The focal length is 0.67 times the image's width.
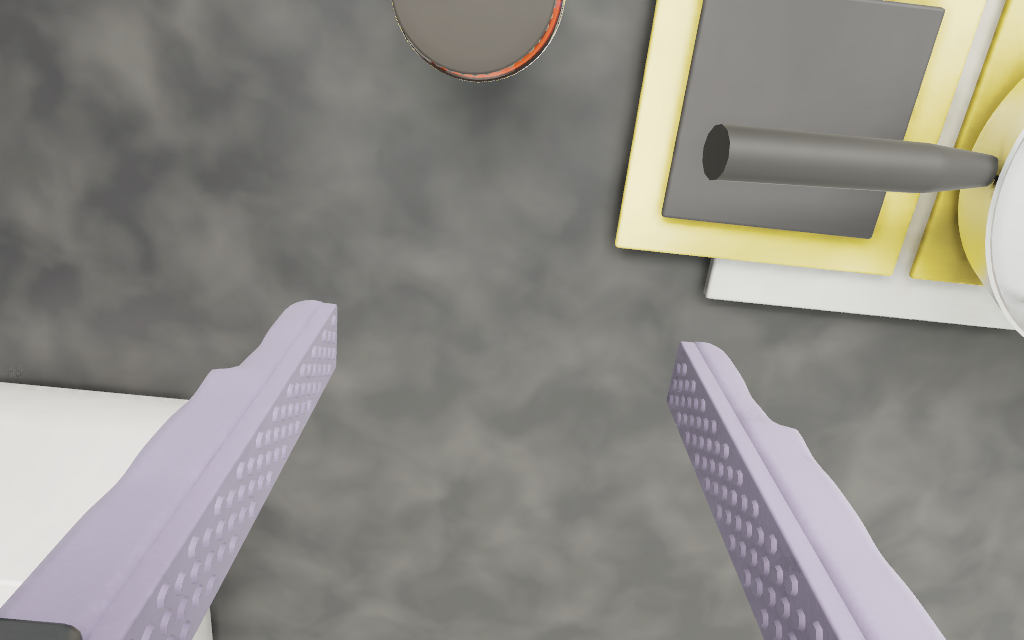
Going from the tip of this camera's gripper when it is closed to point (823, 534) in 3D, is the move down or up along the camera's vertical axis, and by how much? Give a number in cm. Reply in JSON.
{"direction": "down", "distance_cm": 2.3}

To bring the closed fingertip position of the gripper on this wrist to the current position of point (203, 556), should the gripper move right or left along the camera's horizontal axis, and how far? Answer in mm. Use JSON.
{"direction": "left", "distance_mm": 40}

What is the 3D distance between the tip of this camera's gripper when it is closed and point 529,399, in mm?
253

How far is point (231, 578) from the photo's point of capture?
475 millimetres

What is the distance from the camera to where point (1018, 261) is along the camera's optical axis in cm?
35.7

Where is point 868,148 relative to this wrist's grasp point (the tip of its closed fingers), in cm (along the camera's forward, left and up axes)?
(11.1, -14.4, 7.7)

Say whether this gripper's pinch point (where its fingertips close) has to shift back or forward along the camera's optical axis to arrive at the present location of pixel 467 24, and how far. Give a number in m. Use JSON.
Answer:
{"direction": "forward", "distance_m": 0.075}

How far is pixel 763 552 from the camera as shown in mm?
108

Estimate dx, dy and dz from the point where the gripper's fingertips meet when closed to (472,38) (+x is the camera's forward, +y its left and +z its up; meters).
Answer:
(0.077, 0.013, 0.107)

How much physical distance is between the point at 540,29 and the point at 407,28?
0.153 ft

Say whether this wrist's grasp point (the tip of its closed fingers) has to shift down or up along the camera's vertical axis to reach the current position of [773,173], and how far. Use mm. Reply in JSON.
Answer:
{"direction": "up", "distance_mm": 66}

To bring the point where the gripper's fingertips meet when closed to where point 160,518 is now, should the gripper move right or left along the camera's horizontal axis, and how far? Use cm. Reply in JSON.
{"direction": "left", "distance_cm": 4.4}

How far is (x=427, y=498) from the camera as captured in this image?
447mm

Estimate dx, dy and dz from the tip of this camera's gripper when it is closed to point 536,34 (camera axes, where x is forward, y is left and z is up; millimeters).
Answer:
(76, -10, 108)

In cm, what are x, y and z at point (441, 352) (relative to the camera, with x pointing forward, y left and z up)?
(40.6, 4.1, -1.9)

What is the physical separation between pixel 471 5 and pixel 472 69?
21 millimetres

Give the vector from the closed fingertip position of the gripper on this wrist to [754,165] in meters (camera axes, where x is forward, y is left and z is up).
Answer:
(0.101, -0.095, 0.068)

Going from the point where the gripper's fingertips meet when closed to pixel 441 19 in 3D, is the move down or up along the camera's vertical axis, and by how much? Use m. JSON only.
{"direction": "up", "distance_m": 0.113}

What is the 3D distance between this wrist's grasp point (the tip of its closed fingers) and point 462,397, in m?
0.25

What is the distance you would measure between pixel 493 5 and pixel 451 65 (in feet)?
0.08
